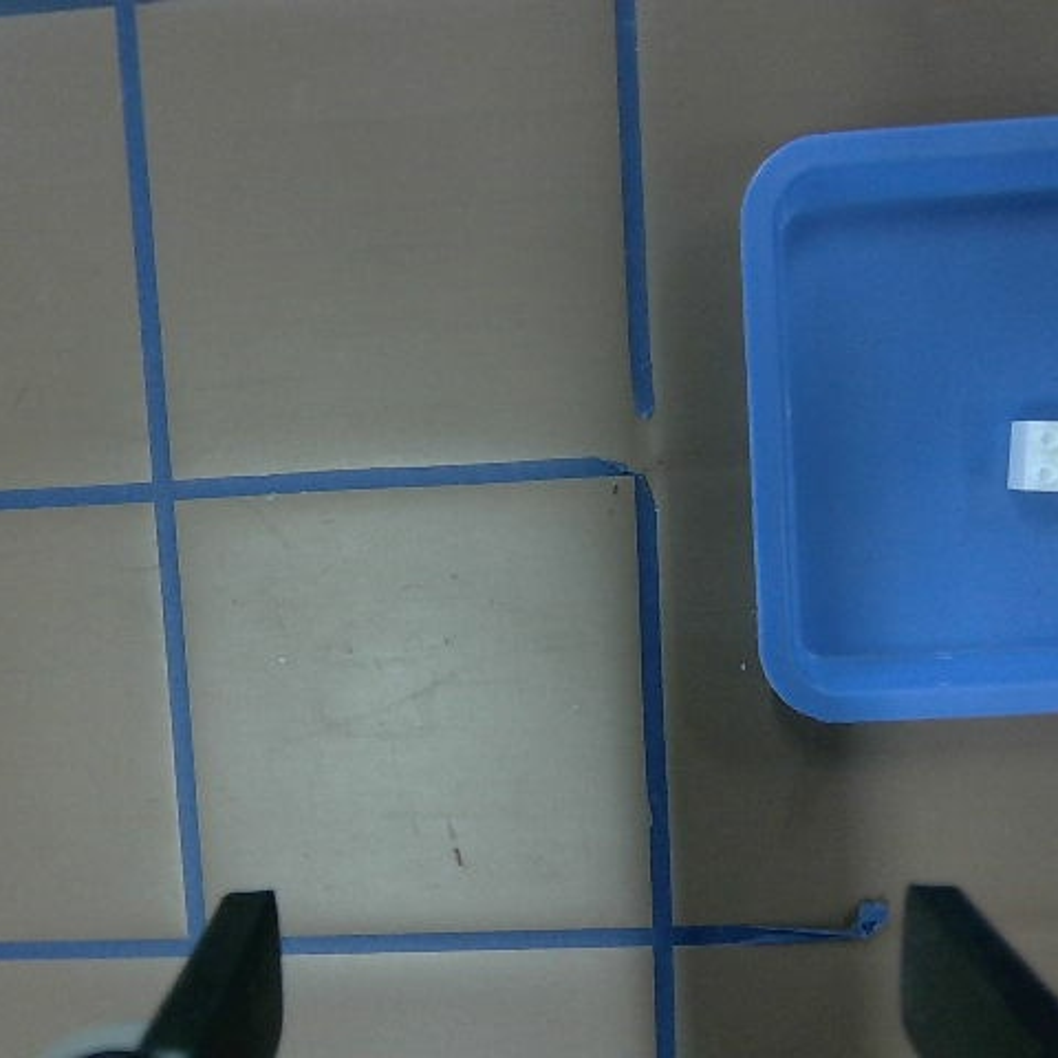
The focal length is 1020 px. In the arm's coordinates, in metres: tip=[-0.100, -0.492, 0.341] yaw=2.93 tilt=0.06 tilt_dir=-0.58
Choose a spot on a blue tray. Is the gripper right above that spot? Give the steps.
Blue tray: pixel (955, 281)
Spot straight below the gripper: (585, 588)
Offset right in the image ≈ 0.177 m
Offset up in the image ≈ 0.147 m
Image right, in the arm's axes = (cos(yaw), sin(yaw)) = (cos(2.93), sin(2.93)) = (-0.978, 0.210)
Image up, in the arm's axes = (-sin(yaw), cos(yaw)) = (-0.210, -0.978)
Move = offset right * image right + offset up * image up = 0.177 * (-0.978, 0.210) + 0.147 * (-0.210, -0.978) = (-0.204, -0.107) m
New position = tip + move = (-0.100, -0.492) + (-0.204, -0.107) = (-0.304, -0.599) m
Distance to move = sqrt((-0.204)^2 + (-0.107)^2) = 0.230 m
Lined up (within 0.02 m)? 0.230 >= 0.02, so no
